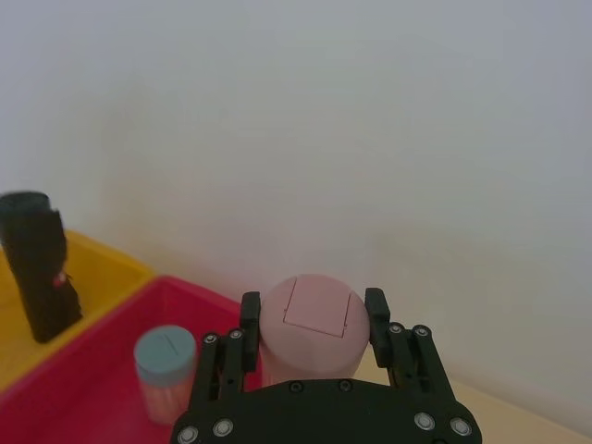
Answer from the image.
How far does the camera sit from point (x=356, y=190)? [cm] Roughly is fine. approximately 31 centimeters
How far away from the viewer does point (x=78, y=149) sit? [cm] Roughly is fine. approximately 48 centimeters
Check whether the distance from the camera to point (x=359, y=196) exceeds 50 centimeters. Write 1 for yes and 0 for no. 0
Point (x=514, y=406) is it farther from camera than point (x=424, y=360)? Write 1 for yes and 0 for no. 1
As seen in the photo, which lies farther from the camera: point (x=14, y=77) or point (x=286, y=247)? point (x=14, y=77)
